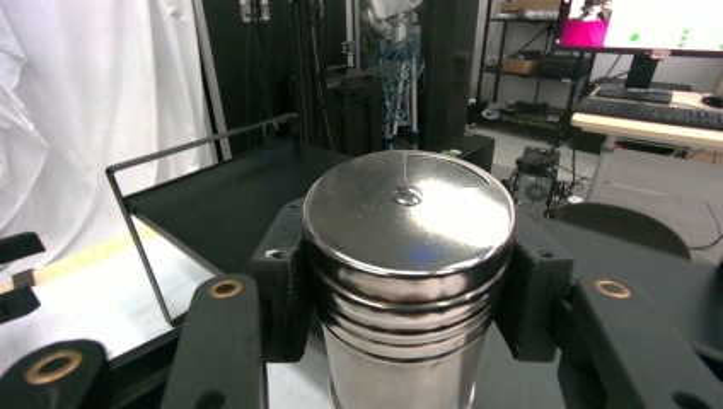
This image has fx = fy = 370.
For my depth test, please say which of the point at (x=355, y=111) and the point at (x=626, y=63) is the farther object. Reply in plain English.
The point at (x=626, y=63) is further away.
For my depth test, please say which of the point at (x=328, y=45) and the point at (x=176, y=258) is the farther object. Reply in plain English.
The point at (x=328, y=45) is further away.
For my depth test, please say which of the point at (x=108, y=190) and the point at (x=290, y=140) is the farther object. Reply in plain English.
The point at (x=108, y=190) is further away.
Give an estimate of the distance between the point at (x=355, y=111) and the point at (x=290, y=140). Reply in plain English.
Roughly 1.64 metres in a straight line.
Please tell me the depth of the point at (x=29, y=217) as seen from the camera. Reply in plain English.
Somewhere near 1.41 metres.
